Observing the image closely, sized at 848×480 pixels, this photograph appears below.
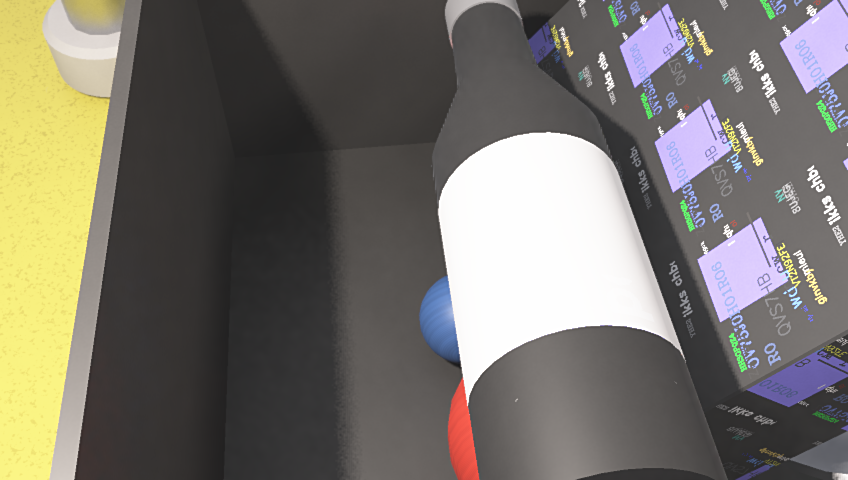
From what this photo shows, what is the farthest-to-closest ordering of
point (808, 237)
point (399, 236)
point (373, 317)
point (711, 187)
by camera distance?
1. point (399, 236)
2. point (373, 317)
3. point (711, 187)
4. point (808, 237)

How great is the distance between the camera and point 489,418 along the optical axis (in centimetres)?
23.0

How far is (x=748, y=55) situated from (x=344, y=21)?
0.19 m

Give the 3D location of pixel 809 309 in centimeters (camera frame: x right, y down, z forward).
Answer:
(10.8, 1.9, 25.8)

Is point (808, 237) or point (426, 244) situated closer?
point (808, 237)

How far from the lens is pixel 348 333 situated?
0.42 meters

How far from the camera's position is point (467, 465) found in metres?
0.32

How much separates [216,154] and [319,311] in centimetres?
8.7

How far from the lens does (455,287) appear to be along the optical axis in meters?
0.27

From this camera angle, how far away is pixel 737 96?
1.002 feet

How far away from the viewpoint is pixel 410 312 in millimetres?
423

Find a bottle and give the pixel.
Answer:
[553, 279]

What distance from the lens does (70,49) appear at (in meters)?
0.49

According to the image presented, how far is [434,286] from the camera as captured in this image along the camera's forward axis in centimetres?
39.3

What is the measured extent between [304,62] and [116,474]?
0.26 metres

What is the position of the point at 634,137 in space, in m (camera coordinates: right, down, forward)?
(0.077, -0.038, 0.338)

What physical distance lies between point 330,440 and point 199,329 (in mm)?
76

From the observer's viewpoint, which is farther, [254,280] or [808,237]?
[254,280]
